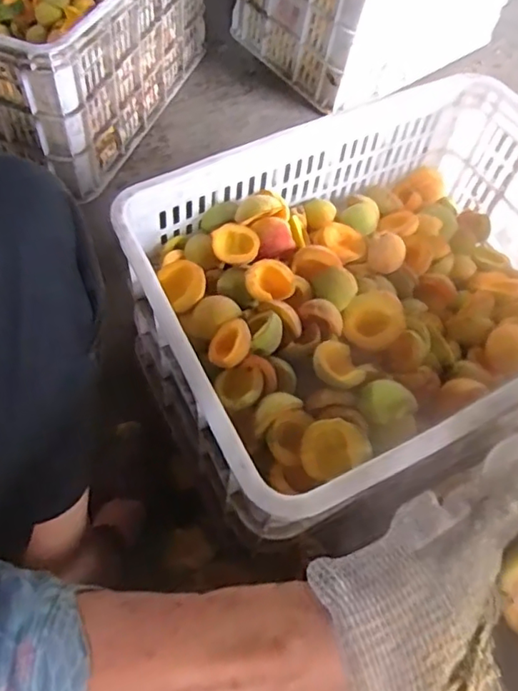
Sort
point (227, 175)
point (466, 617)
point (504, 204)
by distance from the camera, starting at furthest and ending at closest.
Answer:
point (504, 204), point (227, 175), point (466, 617)

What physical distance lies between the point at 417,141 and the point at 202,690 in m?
0.66

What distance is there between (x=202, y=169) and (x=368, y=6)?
50.3cm

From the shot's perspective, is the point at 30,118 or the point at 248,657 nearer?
the point at 248,657

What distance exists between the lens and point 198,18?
0.96 m

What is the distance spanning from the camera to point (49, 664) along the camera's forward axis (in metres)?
0.27

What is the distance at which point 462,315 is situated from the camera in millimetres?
671

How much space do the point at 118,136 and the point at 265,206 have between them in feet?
1.30

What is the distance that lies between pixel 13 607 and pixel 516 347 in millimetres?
534

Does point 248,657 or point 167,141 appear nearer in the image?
point 248,657

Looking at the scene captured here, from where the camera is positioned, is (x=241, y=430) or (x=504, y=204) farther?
(x=504, y=204)

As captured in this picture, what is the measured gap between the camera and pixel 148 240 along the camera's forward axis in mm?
594

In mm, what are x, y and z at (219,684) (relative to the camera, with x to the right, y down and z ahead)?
(-17, 132, 248)

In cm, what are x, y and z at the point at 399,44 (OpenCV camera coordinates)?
(25.5, -54.8, 98.3)

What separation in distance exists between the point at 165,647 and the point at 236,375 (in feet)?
0.96

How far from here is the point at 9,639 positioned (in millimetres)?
272

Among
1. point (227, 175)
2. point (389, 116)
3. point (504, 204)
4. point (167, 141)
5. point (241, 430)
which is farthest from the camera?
point (167, 141)

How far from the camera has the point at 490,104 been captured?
0.68 m

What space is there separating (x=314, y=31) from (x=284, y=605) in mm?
943

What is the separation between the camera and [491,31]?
1117 mm

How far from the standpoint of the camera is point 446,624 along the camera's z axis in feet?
0.75

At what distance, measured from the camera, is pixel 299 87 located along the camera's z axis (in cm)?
101.5

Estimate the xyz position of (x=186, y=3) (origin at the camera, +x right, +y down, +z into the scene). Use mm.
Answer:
(-125, -594, 907)
